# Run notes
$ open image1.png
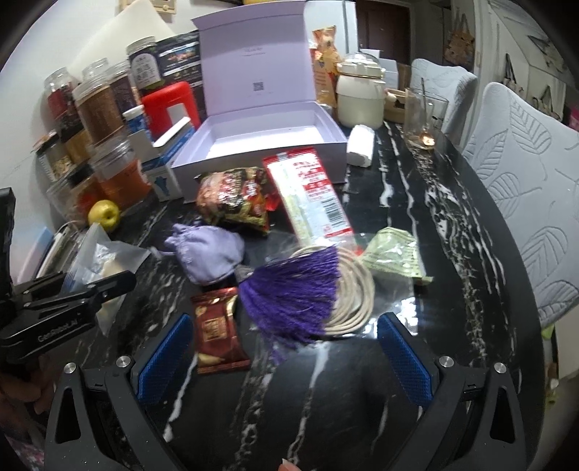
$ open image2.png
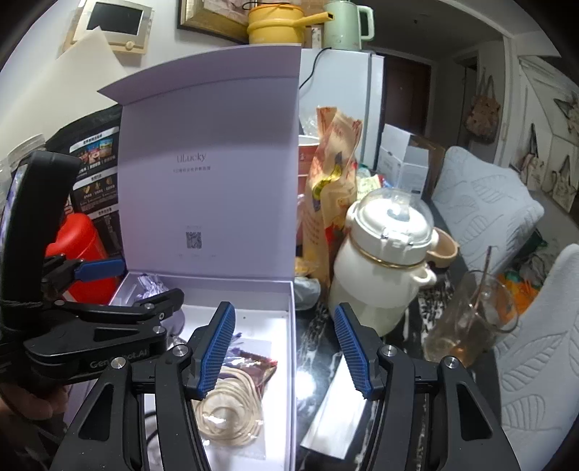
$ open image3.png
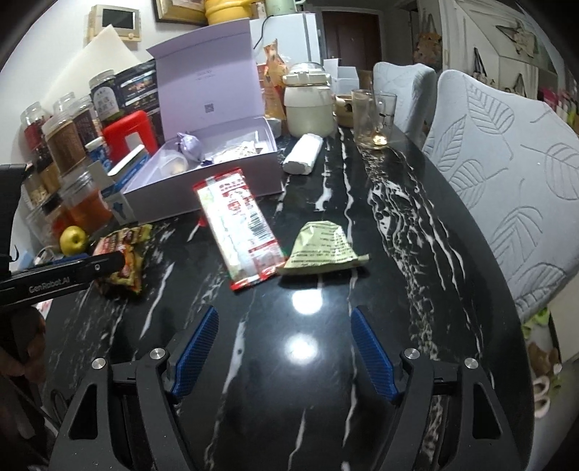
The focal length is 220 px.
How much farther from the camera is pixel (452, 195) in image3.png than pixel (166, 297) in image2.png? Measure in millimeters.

111

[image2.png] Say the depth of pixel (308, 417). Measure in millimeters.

170

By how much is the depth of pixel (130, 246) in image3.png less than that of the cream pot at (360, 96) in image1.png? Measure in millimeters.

126

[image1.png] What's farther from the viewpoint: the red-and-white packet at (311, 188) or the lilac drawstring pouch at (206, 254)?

red-and-white packet

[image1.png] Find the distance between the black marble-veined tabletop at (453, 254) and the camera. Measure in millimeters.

187

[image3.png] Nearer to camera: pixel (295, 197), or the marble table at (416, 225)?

marble table at (416, 225)

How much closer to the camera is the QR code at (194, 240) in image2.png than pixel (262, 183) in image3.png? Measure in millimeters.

43

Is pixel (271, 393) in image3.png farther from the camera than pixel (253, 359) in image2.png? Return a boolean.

false

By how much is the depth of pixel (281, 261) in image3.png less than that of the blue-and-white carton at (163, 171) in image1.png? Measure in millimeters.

58

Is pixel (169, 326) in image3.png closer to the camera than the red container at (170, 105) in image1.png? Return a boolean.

true

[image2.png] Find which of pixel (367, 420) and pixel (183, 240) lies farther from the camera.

pixel (183, 240)

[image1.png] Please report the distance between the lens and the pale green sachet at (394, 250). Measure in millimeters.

176

